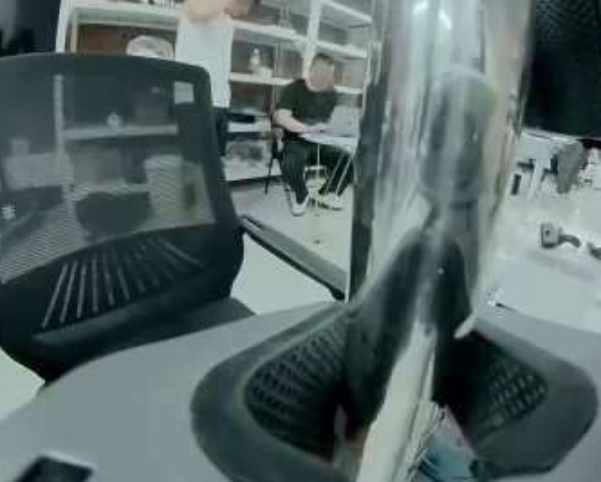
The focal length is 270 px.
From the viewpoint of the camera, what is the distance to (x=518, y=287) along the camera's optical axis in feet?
3.844

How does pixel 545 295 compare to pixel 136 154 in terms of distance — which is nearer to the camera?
pixel 136 154

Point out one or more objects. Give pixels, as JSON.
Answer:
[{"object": "shiny metal vacuum wand", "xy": [437, 107]}]

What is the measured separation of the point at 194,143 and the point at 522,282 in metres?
1.548

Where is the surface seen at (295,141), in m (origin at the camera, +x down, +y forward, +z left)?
(-0.728, 1.987, 0.063)

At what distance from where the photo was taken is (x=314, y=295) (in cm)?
143.4

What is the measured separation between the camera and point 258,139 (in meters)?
2.955

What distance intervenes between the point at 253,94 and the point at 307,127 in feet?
4.074

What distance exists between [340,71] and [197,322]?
3643mm

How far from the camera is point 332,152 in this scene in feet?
6.676

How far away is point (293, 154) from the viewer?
1.980 m

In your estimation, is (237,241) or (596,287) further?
(596,287)

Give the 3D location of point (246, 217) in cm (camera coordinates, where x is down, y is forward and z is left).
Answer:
(-5.1, 64.5, 12.3)

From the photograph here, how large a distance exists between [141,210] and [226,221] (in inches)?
6.61

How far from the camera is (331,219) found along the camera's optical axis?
7.412ft

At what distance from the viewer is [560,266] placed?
38.08 inches

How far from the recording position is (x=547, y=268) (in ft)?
3.428
